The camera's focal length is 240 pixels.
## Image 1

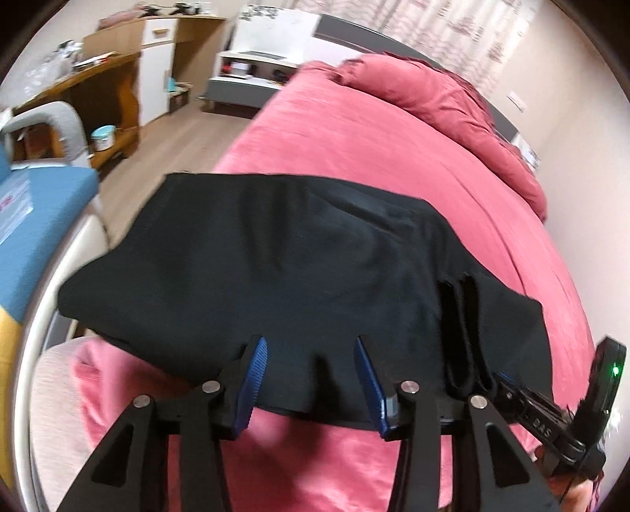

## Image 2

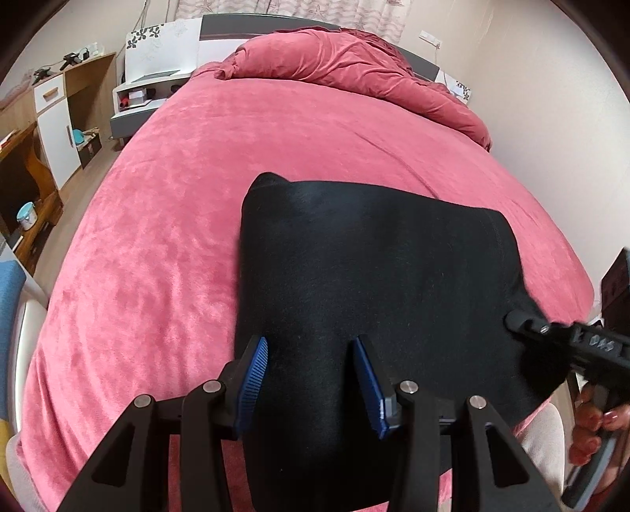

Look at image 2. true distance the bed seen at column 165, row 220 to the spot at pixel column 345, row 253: 19.5 cm.
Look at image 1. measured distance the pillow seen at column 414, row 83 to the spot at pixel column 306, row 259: 111.2 cm.
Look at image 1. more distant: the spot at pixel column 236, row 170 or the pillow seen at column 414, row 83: The pillow seen at column 414, row 83.
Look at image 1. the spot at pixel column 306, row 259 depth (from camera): 20.4 cm.
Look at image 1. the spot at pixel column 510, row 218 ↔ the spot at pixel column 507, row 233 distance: 18.8 cm.
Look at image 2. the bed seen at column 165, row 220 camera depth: 22.5 cm.
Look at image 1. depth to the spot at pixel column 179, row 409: 6.2 cm.
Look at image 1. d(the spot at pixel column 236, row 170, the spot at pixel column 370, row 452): 31.7 cm.
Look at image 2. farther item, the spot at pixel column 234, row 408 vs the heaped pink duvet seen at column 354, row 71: The heaped pink duvet seen at column 354, row 71.
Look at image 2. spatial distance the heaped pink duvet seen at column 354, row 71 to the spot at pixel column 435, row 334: 111.7 cm.
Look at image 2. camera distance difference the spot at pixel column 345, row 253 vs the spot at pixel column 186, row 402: 11.2 cm.
